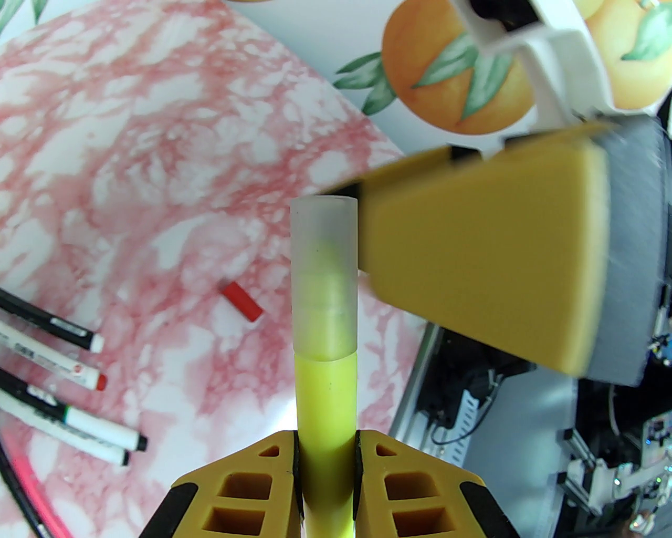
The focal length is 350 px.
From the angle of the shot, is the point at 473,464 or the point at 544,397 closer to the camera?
the point at 473,464

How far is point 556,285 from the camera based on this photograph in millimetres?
41

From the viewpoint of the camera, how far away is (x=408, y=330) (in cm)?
41.7

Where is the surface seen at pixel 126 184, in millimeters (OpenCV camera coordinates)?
(-184, -79, 281)

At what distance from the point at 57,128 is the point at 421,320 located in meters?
0.480

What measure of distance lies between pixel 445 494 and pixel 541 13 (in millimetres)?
137

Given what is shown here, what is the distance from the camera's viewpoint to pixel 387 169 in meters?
0.117

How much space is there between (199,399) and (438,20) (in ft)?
1.930

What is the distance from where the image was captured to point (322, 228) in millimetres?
74

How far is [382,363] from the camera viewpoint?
375 millimetres

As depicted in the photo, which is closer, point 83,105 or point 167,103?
point 83,105

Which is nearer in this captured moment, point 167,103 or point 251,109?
point 167,103

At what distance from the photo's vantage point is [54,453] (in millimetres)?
167

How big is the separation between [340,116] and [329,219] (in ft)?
1.613

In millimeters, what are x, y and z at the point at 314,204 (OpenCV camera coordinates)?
(-2, -14, 75)

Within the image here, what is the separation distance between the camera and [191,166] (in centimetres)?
32.8

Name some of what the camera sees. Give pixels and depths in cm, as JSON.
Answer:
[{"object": "frosted cap", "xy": [324, 273], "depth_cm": 7.4}]

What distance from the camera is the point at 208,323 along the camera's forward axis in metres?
0.284
